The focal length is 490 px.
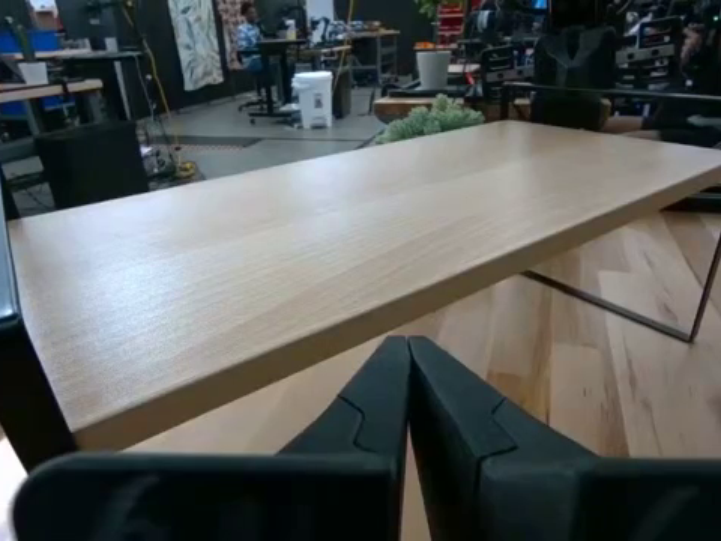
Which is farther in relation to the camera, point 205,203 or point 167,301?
point 205,203

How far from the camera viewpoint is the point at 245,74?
5803 mm

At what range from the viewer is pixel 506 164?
1.042ft

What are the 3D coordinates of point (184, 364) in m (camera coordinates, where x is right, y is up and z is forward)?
(-0.051, -0.027, 0.140)

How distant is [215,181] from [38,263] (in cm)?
12.9

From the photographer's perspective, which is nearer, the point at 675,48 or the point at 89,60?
the point at 675,48

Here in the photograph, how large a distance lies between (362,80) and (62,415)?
595.1 cm

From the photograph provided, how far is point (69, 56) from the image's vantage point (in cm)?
326.7

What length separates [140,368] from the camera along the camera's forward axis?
0.453 feet

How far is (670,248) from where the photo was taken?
20.71 inches

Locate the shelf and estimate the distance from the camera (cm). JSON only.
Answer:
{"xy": [332, 257], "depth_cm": 20.2}

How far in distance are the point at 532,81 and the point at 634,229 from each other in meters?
0.230

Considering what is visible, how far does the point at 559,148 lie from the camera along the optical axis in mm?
349

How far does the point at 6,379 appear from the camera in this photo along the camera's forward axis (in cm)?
10.6

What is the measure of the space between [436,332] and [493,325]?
0.166 feet

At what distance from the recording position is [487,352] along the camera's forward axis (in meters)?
0.377

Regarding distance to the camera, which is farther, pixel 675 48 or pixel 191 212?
pixel 675 48

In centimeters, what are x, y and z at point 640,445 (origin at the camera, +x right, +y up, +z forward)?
(16.8, -10.5, 28.7)
